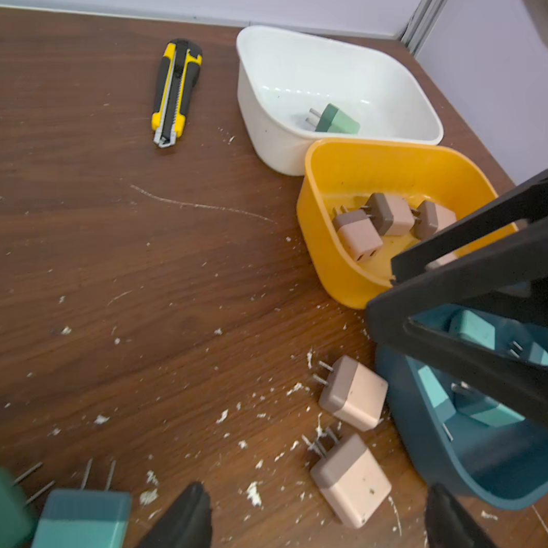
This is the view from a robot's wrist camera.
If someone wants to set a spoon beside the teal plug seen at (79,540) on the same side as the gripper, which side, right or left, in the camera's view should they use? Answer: right
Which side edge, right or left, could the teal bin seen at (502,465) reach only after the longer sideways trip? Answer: left
